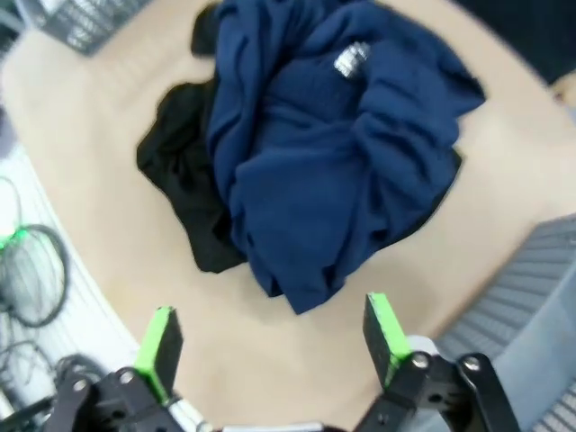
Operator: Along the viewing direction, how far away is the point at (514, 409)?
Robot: 0.279 meters
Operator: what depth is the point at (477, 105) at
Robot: 0.300 meters
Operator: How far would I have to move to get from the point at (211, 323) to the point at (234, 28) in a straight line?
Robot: 0.296 meters
